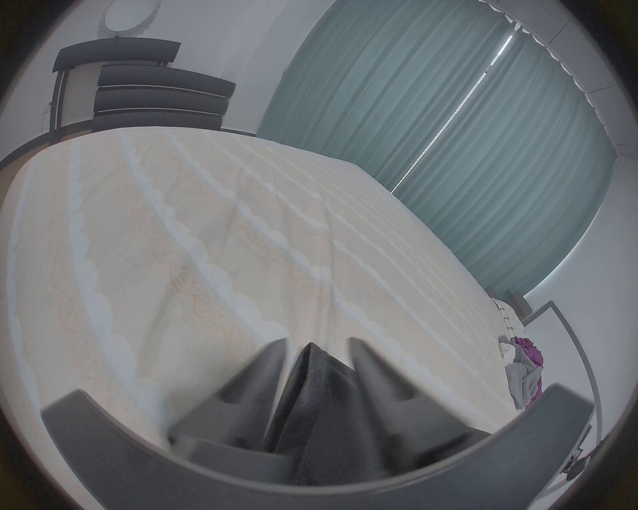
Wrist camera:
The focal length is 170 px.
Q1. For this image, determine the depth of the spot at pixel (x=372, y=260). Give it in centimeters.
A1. Roughly 25.1 centimeters from the viewpoint.

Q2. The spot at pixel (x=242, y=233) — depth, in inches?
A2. That's 6.0 inches.

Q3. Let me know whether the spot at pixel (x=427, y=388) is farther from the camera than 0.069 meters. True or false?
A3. true

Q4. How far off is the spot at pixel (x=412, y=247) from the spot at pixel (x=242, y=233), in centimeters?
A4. About 43.5 centimeters apart.

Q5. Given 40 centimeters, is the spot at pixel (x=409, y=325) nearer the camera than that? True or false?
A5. true

